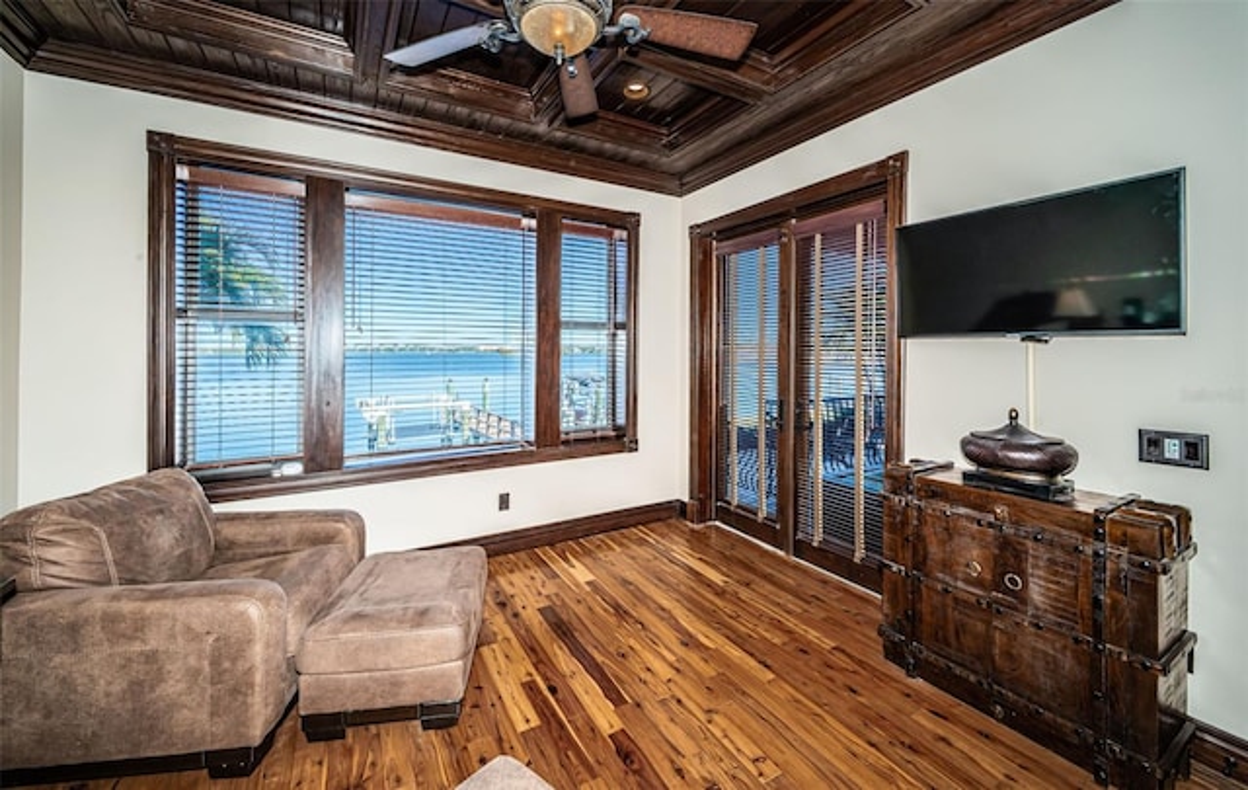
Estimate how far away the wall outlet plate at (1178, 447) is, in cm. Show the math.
Edge pixels: (1138, 445), (1209, 452)
True size ≈ 25.9 cm
Apparent size = √((1209 - 1138)² + (452 - 445)²) = 71 px
Focal length ≈ 510 px
Distance from the camera = focal length · true size / apparent size = 510 · 25.9 / 71 = 186.0 cm
